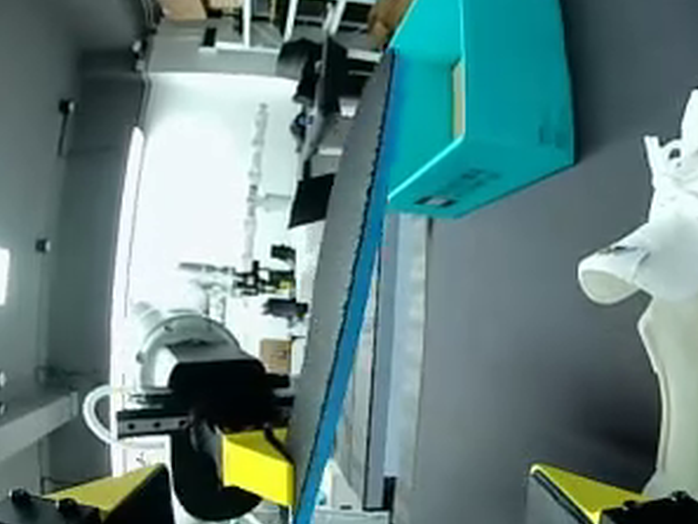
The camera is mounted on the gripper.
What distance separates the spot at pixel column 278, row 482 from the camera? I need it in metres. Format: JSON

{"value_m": 0.20}

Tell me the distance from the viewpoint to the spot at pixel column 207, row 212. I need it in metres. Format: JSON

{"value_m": 4.52}

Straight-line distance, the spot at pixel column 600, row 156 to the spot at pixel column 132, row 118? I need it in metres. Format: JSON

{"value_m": 4.99}

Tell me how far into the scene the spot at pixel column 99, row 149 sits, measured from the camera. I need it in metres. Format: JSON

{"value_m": 4.51}

